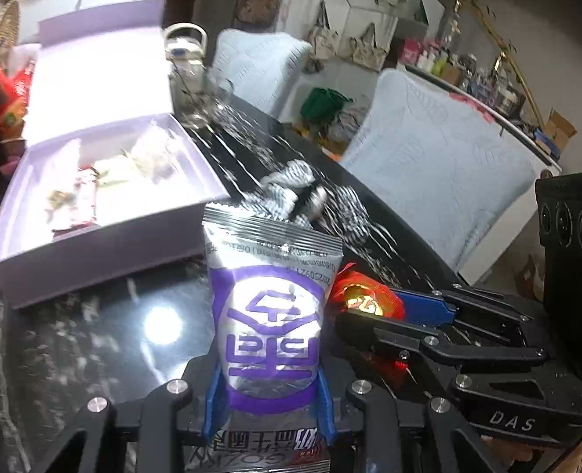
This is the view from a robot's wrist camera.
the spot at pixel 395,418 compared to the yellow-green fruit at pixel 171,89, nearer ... Not found
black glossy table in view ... Yes
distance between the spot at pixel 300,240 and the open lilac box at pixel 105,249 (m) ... 0.16
